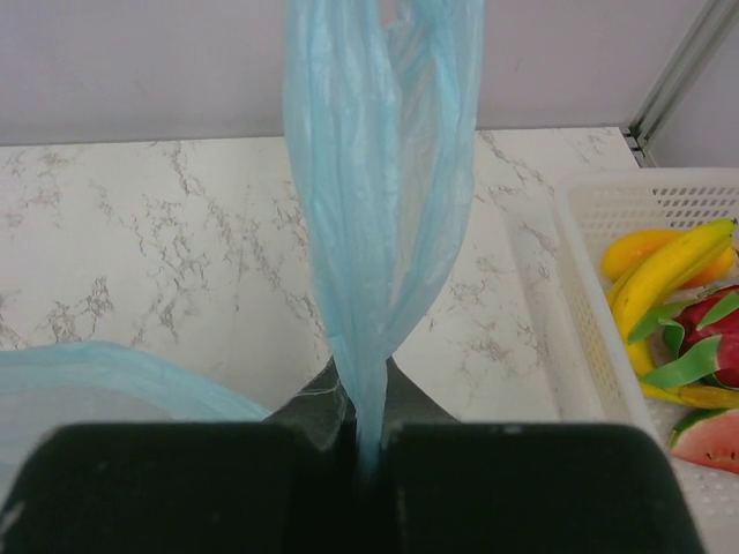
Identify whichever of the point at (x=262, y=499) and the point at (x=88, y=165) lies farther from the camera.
point at (x=88, y=165)
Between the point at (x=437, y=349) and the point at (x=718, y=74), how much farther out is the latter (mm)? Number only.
90
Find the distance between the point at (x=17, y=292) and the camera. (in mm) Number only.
484
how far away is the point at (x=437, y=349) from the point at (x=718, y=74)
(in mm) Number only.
489
